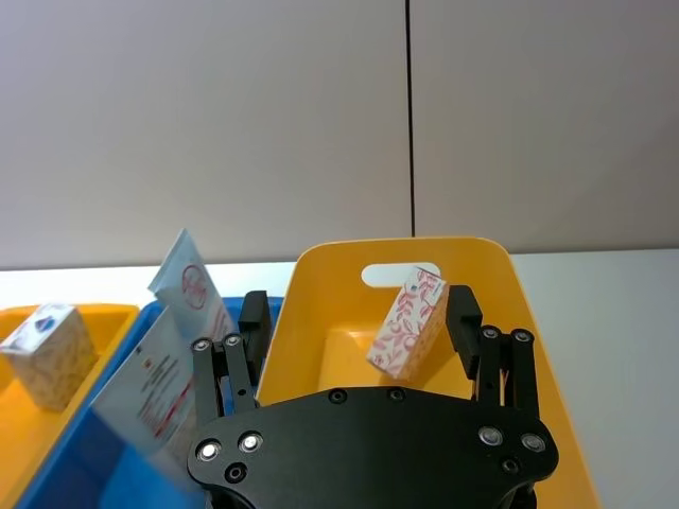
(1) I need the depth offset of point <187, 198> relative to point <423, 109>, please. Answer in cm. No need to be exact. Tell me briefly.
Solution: Roughly 10 centimeters farther from the camera.
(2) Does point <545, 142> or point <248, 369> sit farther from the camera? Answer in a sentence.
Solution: The farther one is point <545, 142>.
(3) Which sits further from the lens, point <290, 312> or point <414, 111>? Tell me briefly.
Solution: point <414, 111>
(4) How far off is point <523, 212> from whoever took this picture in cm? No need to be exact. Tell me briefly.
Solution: 53 centimeters from the camera.
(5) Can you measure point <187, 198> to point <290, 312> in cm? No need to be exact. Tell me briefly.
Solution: approx 27 centimeters
